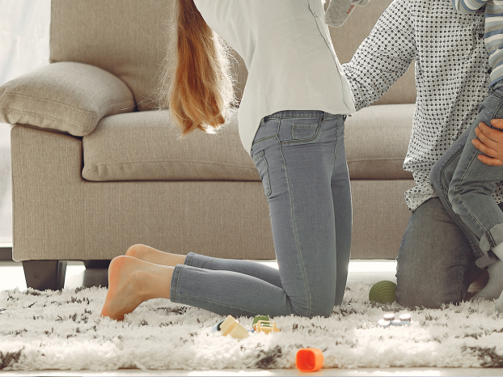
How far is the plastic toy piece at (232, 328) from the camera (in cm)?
456.9
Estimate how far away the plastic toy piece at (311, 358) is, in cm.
438.9
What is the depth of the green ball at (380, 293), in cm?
499.4
